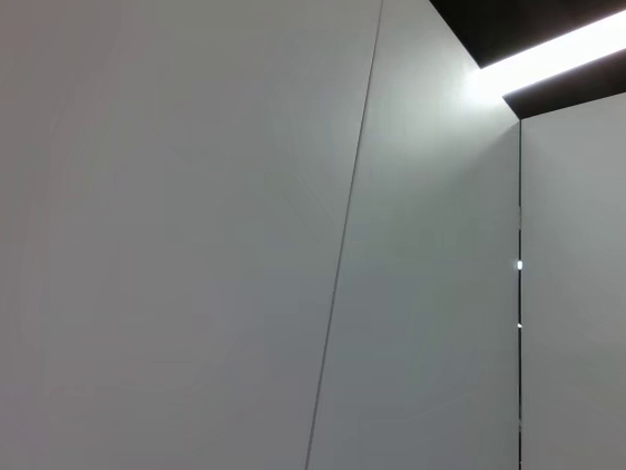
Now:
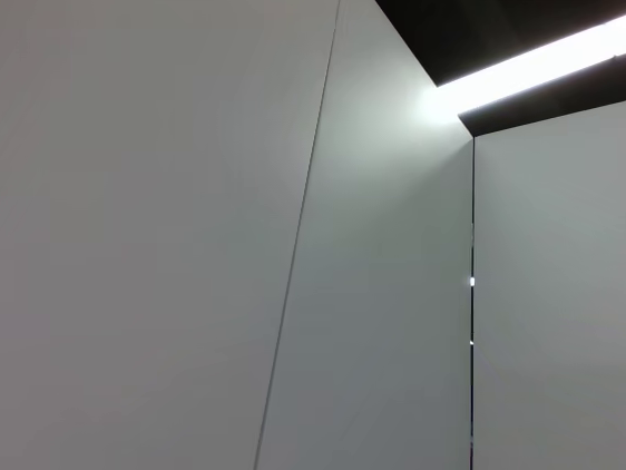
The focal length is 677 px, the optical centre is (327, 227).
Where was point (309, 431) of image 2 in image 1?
[358, 411]
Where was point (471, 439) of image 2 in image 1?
[519, 421]
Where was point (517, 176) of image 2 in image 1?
[565, 158]
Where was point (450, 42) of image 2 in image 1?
[495, 22]
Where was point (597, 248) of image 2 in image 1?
out of view
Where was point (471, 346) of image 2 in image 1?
[519, 329]
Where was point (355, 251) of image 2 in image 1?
[401, 236]
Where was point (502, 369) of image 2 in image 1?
[551, 352]
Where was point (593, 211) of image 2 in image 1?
out of view
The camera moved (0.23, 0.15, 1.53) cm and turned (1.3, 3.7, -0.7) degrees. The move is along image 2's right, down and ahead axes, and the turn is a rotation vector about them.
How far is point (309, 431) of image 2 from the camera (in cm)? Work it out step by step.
Match in image 1: (358, 411)
Lens distortion: small
Without the rotation = (358, 411) rotated by (-1.3, -3.7, 0.7) degrees = (312, 428)
Shift in x = 312 - 309 = 3 px, too small to triangulate
Depth by eye ≈ 61.7 cm
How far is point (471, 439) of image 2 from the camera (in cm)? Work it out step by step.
Match in image 1: (519, 421)
Lens distortion: small
Without the rotation = (519, 421) rotated by (-1.3, -3.7, 0.7) degrees = (471, 437)
Shift in y = 437 - 439 = -2 px, too small to triangulate
Depth by eye ≈ 97.4 cm
